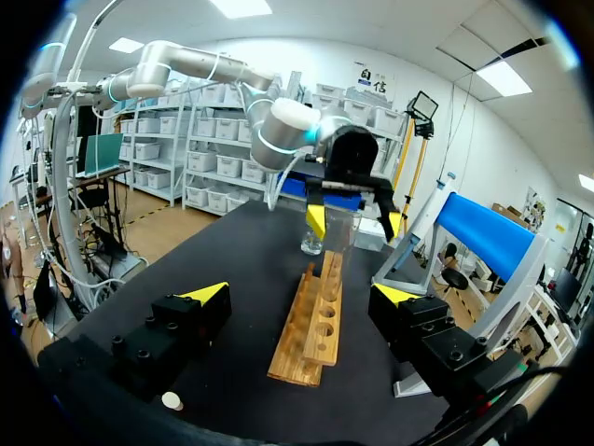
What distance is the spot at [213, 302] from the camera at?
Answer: 0.08 metres
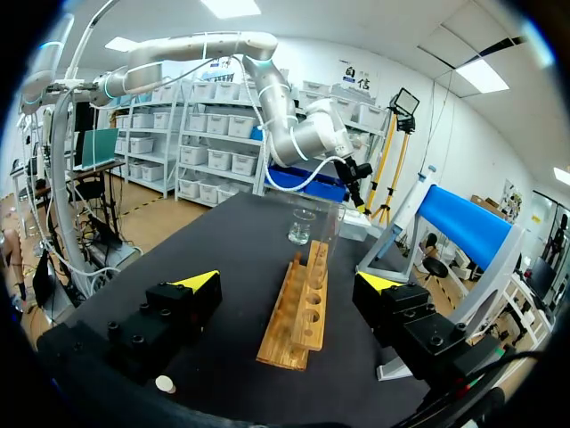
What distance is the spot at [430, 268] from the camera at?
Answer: 1.29 metres
